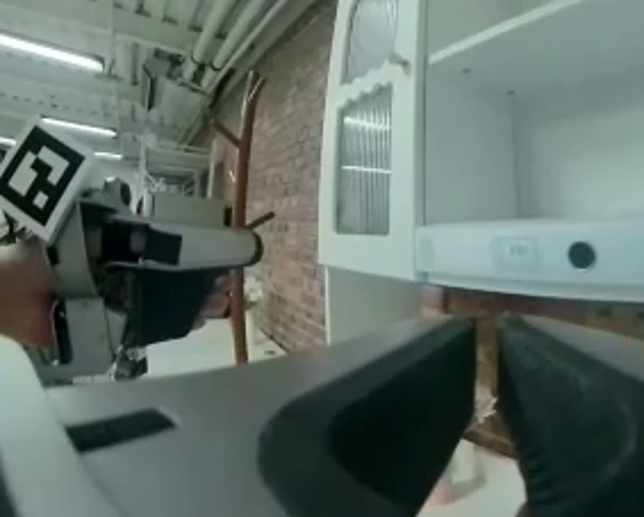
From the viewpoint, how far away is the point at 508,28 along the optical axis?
0.991 ft

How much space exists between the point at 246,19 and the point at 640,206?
7.437ft

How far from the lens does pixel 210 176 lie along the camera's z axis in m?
3.162

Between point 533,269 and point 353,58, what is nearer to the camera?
point 533,269

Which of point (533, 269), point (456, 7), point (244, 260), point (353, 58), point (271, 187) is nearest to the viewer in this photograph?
point (244, 260)

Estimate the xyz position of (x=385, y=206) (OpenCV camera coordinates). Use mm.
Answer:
(93, -77, 524)

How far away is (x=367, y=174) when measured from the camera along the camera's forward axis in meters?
0.571

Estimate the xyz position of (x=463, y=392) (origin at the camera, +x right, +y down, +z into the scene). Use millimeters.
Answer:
(42, 46, 109)

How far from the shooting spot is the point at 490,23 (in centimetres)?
49.2

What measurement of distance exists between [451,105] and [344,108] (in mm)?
233

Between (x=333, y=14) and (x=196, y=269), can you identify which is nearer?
(x=196, y=269)

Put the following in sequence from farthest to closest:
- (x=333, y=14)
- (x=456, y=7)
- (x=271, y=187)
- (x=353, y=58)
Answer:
(x=271, y=187), (x=333, y=14), (x=353, y=58), (x=456, y=7)

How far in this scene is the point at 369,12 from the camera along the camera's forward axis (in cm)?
57.0

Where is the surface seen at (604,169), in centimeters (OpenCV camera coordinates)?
(42.8, -11.6, 39.9)

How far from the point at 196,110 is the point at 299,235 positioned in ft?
10.078

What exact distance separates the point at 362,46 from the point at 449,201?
0.357m

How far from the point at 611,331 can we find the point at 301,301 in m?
1.306

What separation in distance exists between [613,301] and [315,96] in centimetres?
146.6

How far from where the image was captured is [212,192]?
3165mm

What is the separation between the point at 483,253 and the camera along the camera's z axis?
34.7 cm

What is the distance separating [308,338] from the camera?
161.5 cm

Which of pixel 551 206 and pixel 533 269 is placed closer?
pixel 533 269

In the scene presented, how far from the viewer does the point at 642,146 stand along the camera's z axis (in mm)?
335
